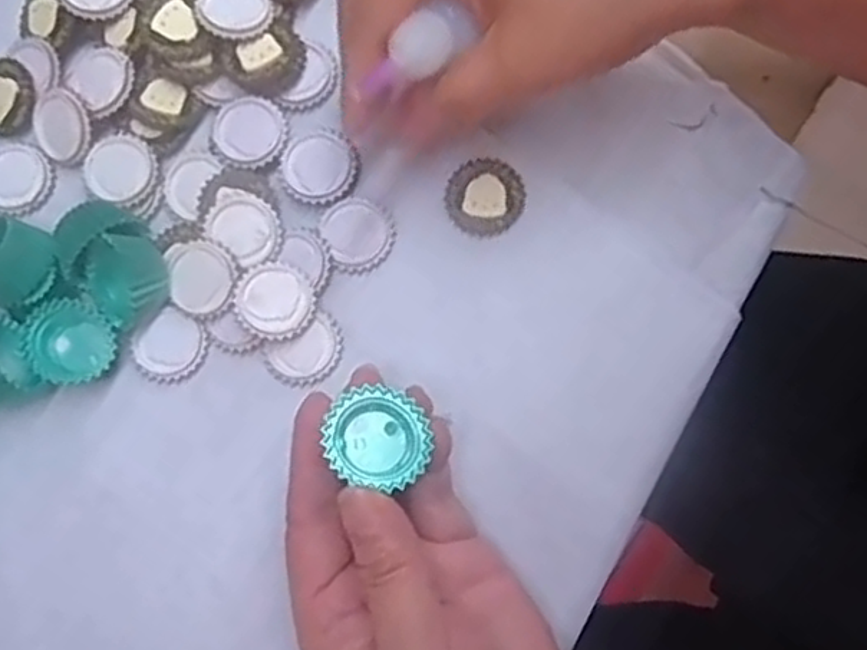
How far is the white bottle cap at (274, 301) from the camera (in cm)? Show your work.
Edge pixels: (231, 303), (315, 302)
Real size ≈ 3.0 cm
Size in the image = √((315 − 231)² + (303 − 302)²) = 84 px
Focal length ≈ 910 px
Distance = focal length × real size ÷ size in the image = 910 × 3.0 ÷ 84 = 32.5 cm
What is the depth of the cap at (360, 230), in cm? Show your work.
Edge pixels: (317, 233), (395, 233)
Real size ≈ 2.9 cm
Size in the image = 395 − 317 = 78 px
Distance = focal length × real size ÷ size in the image = 910 × 2.9 ÷ 78 = 33.8 cm
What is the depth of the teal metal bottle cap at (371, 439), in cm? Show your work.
Edge pixels: (320, 439), (435, 439)
Real size ≈ 3.6 cm
Size in the image = 435 − 320 = 115 px
Distance = focal length × real size ÷ size in the image = 910 × 3.6 ÷ 115 = 28.5 cm
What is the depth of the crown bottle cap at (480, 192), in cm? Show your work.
Edge pixels: (444, 197), (526, 197)
Real size ≈ 3.1 cm
Size in the image = 526 − 444 = 82 px
Distance = focal length × real size ÷ size in the image = 910 × 3.1 ÷ 82 = 34.4 cm
